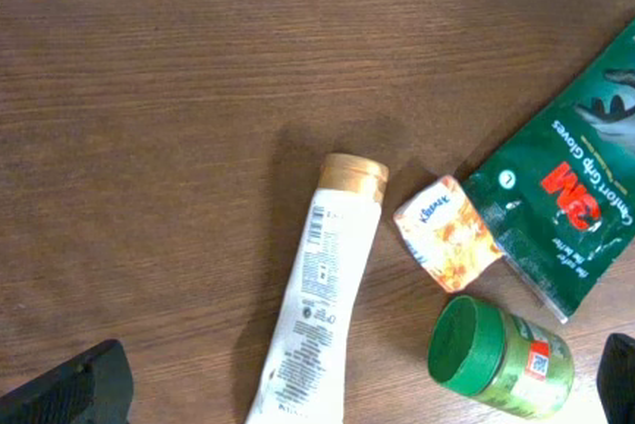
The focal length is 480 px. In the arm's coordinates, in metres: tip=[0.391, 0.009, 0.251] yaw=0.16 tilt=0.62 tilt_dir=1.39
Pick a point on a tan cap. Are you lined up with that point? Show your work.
Tan cap: pixel (352, 173)
Going straight down, the gripper lands at: (284, 285)
Offset right in the picture: about 0.041 m
Offset up in the picture: about 0.076 m
Picture right, in the arm's axes = (cos(yaw), sin(yaw)) = (cos(0.16), sin(0.16)) = (0.987, 0.159)
Picture up, in the arm's axes = (-sin(yaw), cos(yaw)) = (-0.159, 0.987)
Move = offset right * picture right + offset up * picture up = 0.041 * (0.987, 0.159) + 0.076 * (-0.159, 0.987) = (0.028, 0.082) m
Target = tip + move = (0.391, 0.009) + (0.028, 0.082) = (0.419, 0.091) m
Distance to move = sqrt(0.028^2 + 0.082^2) = 0.087 m
Lined up (within 0.02 m)? 0.087 >= 0.02, so no
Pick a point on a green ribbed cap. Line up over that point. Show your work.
Green ribbed cap: pixel (465, 349)
Going straight down, the gripper lands at: (284, 285)
Offset right in the picture: about 0.117 m
Offset up in the picture: about -0.040 m
Picture right, in the arm's axes = (cos(yaw), sin(yaw)) = (cos(0.16), sin(0.16)) = (0.987, 0.159)
Picture up, in the arm's axes = (-sin(yaw), cos(yaw)) = (-0.159, 0.987)
Move = offset right * picture right + offset up * picture up = 0.117 * (0.987, 0.159) + (-0.040) * (-0.159, 0.987) = (0.122, -0.021) m
Target = tip + move = (0.391, 0.009) + (0.122, -0.021) = (0.513, -0.012) m
Distance to move = sqrt(0.122^2 + (-0.021)^2) = 0.124 m
Already lined up (within 0.02 m)? 0.124 >= 0.02, so no
